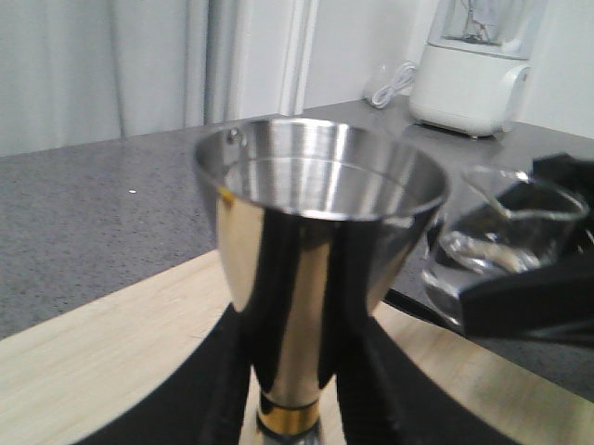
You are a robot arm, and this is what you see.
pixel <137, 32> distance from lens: 620 millimeters
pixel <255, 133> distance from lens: 99 millimeters
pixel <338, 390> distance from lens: 111 millimeters
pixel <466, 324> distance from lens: 177 millimeters
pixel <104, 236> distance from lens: 397 millimeters
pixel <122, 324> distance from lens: 277 millimeters
